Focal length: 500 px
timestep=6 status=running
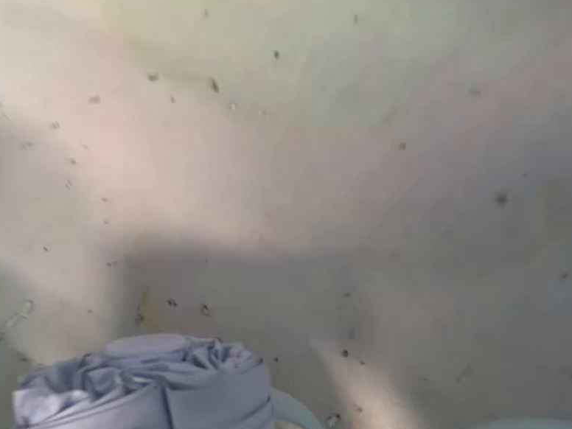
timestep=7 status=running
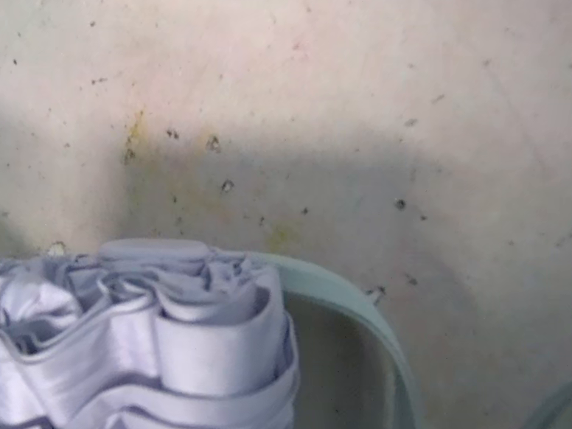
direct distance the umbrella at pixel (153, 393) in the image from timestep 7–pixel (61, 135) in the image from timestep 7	9 cm
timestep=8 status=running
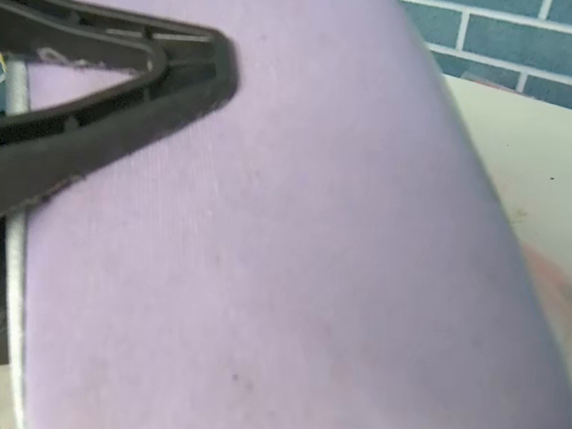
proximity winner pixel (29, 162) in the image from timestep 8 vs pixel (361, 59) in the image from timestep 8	pixel (29, 162) in the image from timestep 8
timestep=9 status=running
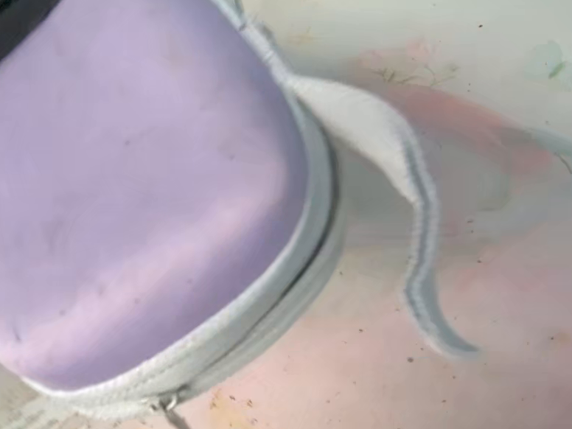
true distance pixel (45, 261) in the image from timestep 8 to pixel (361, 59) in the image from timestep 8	8 cm
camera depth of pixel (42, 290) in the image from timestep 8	7 cm
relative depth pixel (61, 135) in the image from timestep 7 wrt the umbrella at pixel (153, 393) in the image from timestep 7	6 cm
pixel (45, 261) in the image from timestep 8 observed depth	8 cm
